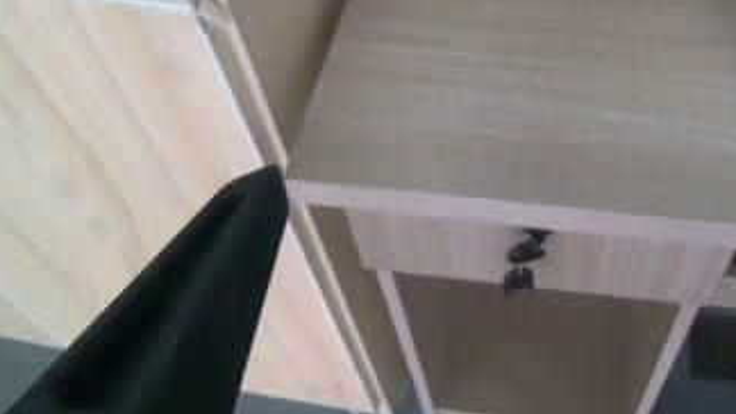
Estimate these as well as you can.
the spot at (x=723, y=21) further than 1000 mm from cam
No.
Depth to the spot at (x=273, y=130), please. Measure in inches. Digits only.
23.1
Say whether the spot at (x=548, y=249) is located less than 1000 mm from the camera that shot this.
Yes.
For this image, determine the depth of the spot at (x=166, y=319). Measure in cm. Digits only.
10.3
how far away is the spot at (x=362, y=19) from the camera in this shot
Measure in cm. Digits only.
61.2
